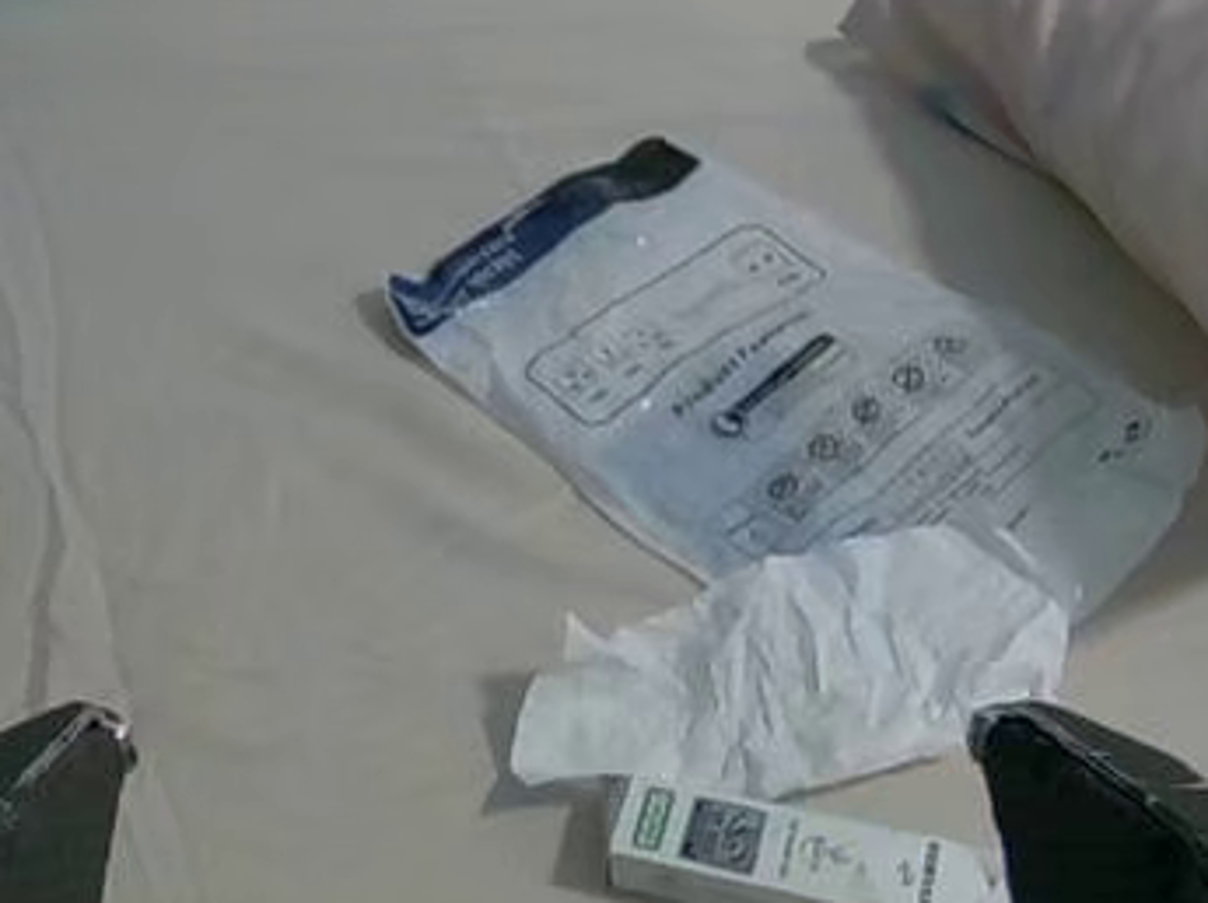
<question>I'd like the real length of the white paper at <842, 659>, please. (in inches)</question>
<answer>about 7.9 in</answer>
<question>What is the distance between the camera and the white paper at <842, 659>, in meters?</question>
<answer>about 0.515 m</answer>
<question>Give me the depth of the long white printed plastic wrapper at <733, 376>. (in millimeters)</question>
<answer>about 620 mm</answer>
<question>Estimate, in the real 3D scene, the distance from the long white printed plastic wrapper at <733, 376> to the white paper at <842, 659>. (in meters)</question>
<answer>about 0.158 m</answer>
